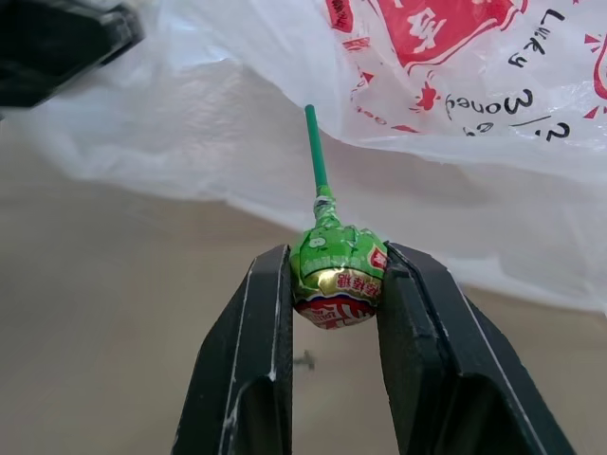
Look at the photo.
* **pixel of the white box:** Not in frame
* **the green-wrapped lollipop camera range:** 8.3 cm
* **distance from camera to the spot at (302, 251):** 8.9 cm
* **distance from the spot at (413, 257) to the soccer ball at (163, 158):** Not in this picture
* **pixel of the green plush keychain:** Not in this picture
